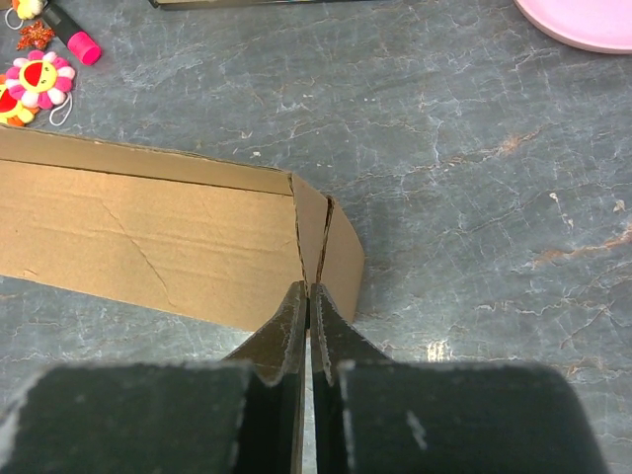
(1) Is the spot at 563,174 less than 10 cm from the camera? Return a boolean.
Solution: False
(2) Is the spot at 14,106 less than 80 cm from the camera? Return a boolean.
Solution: True
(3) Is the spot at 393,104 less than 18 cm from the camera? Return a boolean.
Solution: False
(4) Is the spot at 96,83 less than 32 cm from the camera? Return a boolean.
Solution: False
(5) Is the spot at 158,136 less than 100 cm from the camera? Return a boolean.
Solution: True
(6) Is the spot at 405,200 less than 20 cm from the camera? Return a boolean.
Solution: False
